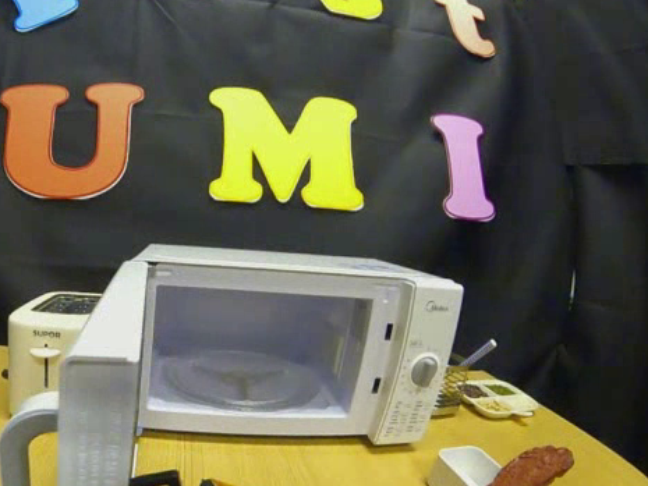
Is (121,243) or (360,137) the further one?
(360,137)

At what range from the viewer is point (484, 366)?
104.1 centimetres

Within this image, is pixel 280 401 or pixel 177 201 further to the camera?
pixel 177 201

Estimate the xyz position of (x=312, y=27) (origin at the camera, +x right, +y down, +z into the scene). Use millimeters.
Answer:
(38, -591, 1001)

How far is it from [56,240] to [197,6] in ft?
2.33

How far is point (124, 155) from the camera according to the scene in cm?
82.7

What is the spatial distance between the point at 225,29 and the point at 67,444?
40.82 inches

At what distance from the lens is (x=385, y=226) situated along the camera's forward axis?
101.6cm

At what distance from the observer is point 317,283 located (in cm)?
48.7

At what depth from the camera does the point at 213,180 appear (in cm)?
90.5

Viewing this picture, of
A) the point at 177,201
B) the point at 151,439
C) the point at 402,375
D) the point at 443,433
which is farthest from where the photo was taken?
the point at 177,201

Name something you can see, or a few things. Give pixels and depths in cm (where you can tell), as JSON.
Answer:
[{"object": "small white dish", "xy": [461, 483]}, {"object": "white toaster", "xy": [45, 323], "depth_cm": 40.8}, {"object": "white microwave", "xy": [290, 343], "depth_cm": 64.8}]

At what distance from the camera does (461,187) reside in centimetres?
107.7

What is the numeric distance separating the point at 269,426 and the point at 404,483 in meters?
0.19

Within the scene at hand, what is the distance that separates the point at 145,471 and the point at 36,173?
2.273ft

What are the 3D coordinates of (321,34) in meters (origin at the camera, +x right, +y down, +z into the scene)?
(0.055, -0.570, 1.008)

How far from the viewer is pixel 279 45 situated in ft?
3.19

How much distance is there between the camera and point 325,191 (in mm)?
992
